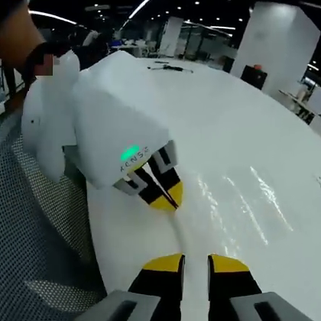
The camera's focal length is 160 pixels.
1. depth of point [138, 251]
0.177 m
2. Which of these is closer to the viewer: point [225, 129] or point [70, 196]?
point [70, 196]
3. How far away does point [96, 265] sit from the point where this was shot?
0.156 m
